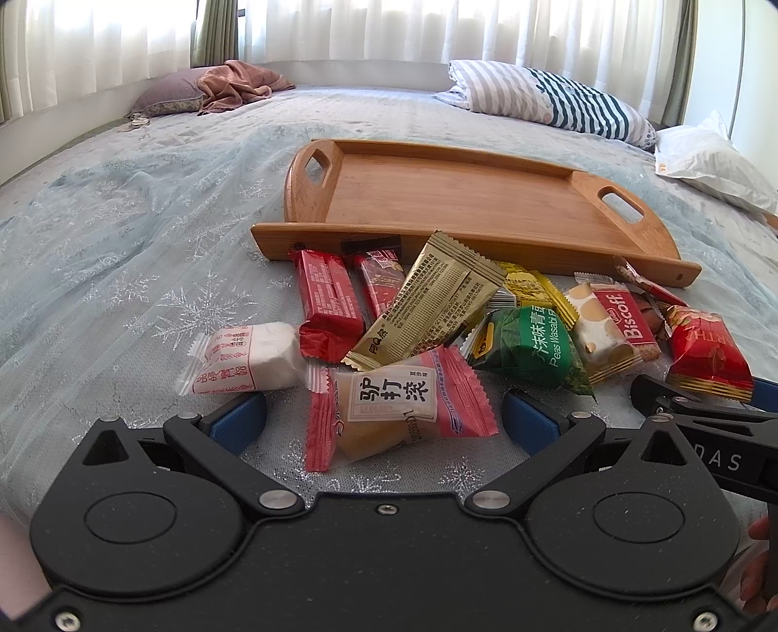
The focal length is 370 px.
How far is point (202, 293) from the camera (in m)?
0.189
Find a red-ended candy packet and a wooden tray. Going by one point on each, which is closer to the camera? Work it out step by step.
Red-ended candy packet: at (425, 395), depth: about 12.6 cm
Wooden tray: at (541, 216), depth: about 31.6 cm
Depths: 12.6 < 31.6
Closer: red-ended candy packet
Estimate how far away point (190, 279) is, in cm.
19.7
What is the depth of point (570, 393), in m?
0.153
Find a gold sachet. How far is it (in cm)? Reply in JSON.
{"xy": [450, 284], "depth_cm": 16.5}
